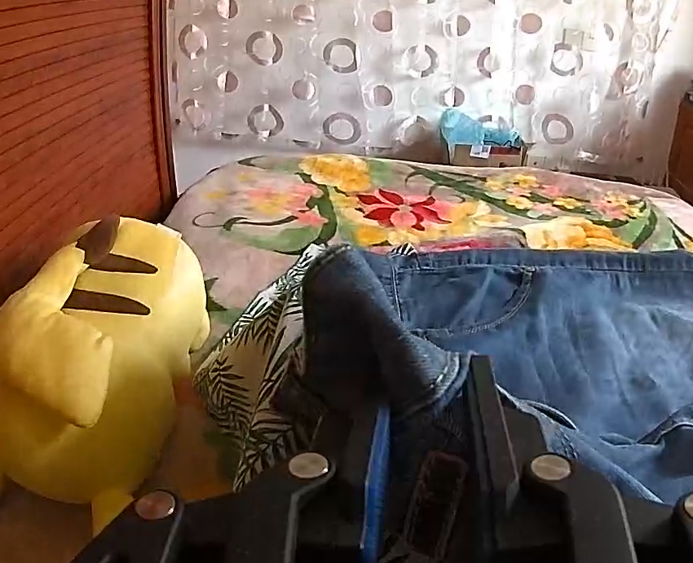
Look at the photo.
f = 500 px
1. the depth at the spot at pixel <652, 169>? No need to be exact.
That's 75 inches.
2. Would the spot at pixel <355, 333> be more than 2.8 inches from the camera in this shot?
Yep.
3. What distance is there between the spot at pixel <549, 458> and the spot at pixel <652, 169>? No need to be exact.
Just about 91 inches.
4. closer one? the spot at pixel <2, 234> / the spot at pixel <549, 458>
That would be the spot at pixel <549, 458>.
